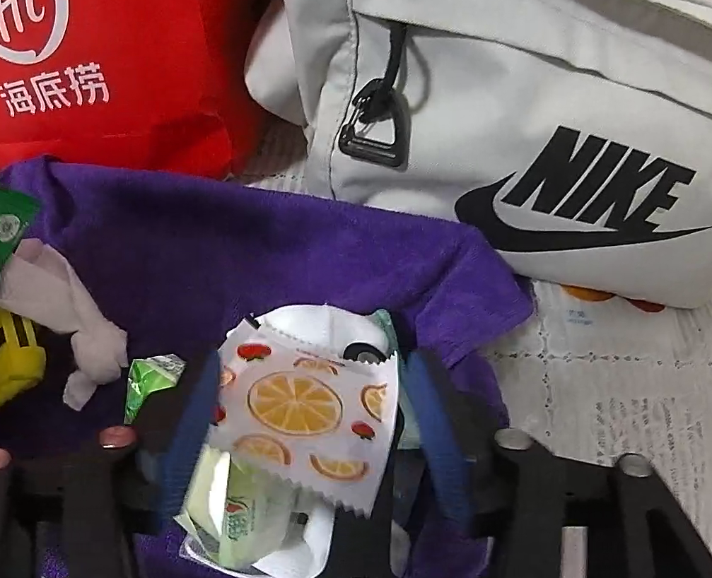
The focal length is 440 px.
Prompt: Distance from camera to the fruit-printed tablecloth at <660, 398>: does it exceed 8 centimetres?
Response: Yep

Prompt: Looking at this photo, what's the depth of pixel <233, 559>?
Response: Estimated at 11.9 centimetres.

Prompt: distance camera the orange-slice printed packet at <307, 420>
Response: Approximately 12.8 centimetres.

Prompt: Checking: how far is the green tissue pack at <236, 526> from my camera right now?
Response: Approximately 11.6 centimetres.

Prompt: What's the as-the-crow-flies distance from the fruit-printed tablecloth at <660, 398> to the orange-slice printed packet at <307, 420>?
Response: About 19.4 centimetres.

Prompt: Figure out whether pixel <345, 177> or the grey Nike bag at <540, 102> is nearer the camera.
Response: That would be the grey Nike bag at <540, 102>.

